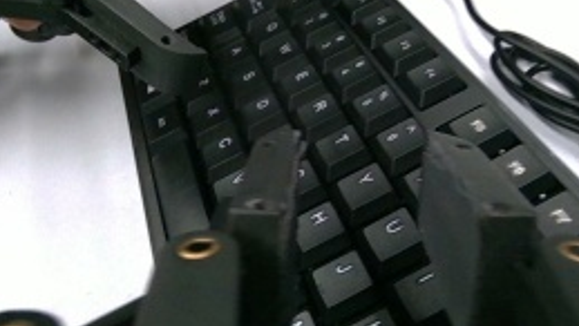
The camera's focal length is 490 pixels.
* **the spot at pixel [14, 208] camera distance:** 221 mm
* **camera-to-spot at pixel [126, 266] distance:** 185 mm
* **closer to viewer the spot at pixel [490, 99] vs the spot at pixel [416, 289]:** the spot at pixel [416, 289]
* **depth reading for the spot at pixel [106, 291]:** 182 mm
